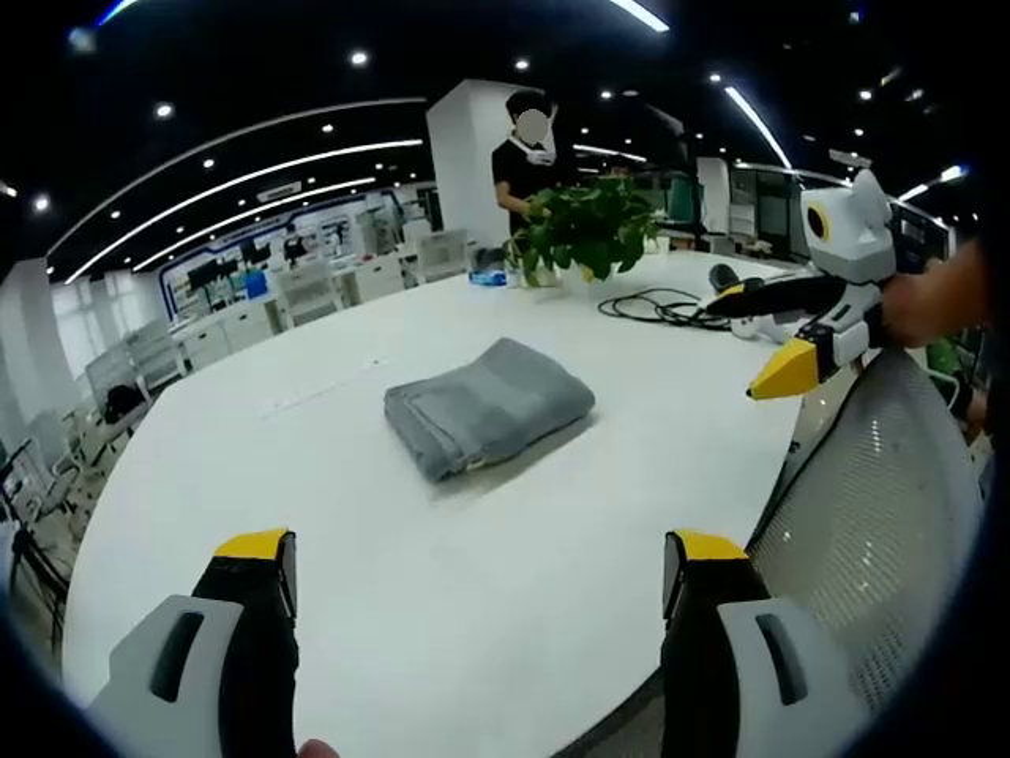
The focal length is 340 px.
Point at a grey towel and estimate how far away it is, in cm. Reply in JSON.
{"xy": [490, 406], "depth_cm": 35.3}
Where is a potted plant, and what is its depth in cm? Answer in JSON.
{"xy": [587, 225], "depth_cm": 67.4}
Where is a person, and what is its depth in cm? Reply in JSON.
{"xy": [529, 158], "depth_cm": 147.4}
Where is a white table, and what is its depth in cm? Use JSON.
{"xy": [395, 632], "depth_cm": 17.7}
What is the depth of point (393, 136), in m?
4.219
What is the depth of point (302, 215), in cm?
493.1
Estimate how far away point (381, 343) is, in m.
0.689
